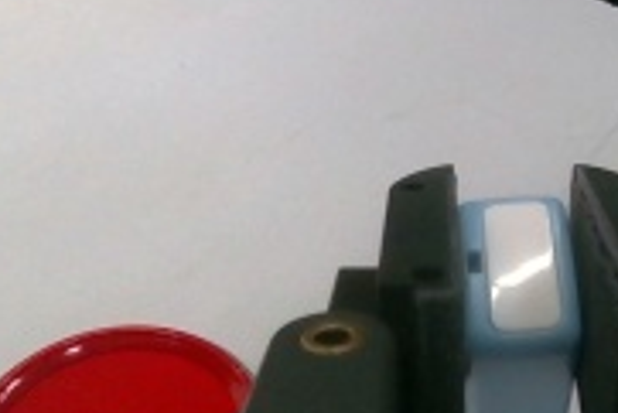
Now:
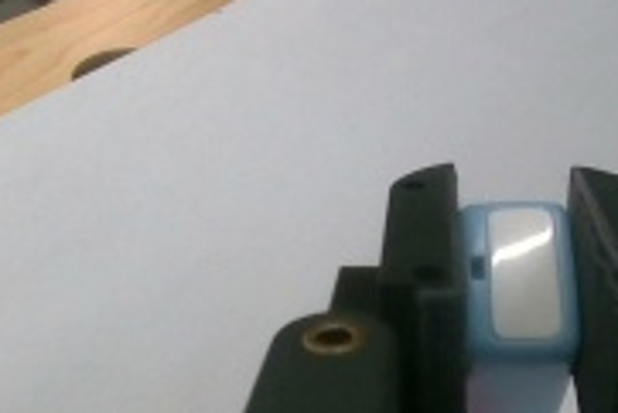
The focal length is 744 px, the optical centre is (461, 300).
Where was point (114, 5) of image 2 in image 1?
out of view
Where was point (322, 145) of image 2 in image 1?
[147, 79]
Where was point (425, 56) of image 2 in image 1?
[268, 5]
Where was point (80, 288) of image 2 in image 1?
out of view
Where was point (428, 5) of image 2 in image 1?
out of view
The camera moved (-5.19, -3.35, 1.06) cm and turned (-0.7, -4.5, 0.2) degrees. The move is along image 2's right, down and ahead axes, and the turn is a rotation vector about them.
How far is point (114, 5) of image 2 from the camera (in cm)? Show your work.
Same point in image 1: out of view, so can't triangulate
Depth ~ 41.2 cm
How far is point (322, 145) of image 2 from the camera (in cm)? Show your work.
Same point in image 1: (147, 79)
Lens distortion: small
Corrected for the turn = (147, 79) rotated by (0.7, 4.5, -0.2) degrees = (212, 77)
Shift in x = 212 - 322 = -110 px
Pixels from centre = 212 - 461 = -249 px
Depth = (focal length * move right - pixels from centre * move ahead) / shift = (744 * (-5.19) - (-249) * 1.06) / (-110) = (-3861.36 - (-263.94)) / (-110) = -3597.42 / (-110) = 32.7 cm
